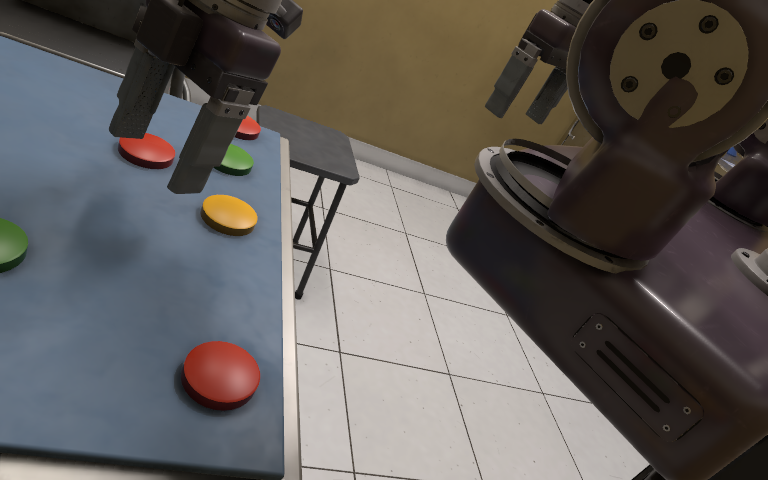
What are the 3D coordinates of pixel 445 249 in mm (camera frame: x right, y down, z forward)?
(280, 43, 2524)

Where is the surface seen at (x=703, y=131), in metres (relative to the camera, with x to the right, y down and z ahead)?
(0.161, -0.055, 0.279)

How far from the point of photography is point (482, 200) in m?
0.380

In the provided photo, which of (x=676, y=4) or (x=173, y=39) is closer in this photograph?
(x=676, y=4)

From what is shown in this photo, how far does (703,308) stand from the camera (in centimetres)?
33.4

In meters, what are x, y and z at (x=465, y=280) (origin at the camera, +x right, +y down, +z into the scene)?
(0.351, 0.174, 2.385)

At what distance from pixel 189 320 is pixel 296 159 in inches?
44.91

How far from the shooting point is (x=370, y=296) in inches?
78.52

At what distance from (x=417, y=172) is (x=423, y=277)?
876mm

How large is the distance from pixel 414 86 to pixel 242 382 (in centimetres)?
246.6

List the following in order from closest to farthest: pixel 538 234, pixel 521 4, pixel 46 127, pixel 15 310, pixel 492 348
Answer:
pixel 538 234
pixel 15 310
pixel 46 127
pixel 492 348
pixel 521 4

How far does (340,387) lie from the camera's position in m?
1.592

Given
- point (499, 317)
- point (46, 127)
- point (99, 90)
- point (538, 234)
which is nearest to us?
point (538, 234)

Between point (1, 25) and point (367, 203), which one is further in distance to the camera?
point (367, 203)

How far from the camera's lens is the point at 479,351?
6.653 feet

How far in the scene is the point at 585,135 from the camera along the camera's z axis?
9.031 ft

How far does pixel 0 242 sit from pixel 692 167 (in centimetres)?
43.0

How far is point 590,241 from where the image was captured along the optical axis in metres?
0.310

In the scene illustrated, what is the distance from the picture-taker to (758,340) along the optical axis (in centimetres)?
33.3

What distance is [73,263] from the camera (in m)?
0.396

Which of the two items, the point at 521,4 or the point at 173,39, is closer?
the point at 173,39

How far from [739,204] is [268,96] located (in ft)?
7.559

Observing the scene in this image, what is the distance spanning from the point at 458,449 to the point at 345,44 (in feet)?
5.847
